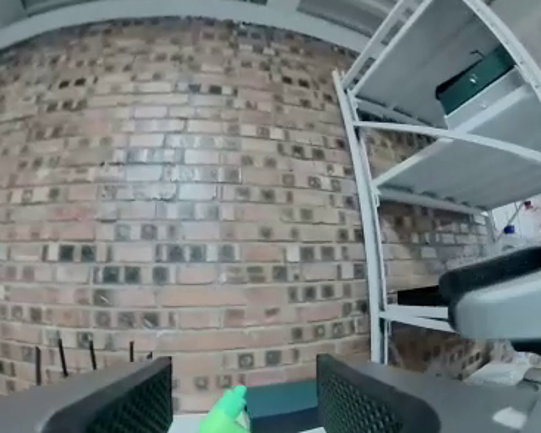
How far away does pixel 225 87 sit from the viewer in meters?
0.799

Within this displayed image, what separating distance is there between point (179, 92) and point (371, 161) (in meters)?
0.787

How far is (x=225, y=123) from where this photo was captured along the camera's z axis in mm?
746

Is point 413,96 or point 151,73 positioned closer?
point 151,73

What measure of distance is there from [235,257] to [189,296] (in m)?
0.166

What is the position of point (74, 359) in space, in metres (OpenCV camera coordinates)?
(-0.529, 0.373, 0.391)

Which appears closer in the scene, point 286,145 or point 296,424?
point 296,424

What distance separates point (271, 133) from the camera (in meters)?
0.787

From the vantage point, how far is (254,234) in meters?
0.653

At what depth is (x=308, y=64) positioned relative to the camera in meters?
0.990

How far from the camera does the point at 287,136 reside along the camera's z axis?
31.59 inches

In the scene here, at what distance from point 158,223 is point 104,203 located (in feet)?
0.595

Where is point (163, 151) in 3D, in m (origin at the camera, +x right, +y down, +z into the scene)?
(-0.329, -0.212, 0.651)

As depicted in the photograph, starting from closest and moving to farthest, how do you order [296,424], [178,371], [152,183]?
[296,424]
[178,371]
[152,183]

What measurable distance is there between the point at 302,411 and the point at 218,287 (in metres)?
0.379

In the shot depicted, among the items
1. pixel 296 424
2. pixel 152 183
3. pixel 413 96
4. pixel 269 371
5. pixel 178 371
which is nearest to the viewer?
pixel 296 424

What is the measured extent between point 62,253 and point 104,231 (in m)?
0.143

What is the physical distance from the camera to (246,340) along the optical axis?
0.549 meters

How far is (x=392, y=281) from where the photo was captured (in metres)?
0.753

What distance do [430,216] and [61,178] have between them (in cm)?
142.8

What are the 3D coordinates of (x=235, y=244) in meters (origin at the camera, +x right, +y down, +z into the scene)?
(-0.099, 0.079, 0.626)

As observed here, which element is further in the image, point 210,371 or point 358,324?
point 358,324

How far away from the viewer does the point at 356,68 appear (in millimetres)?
824
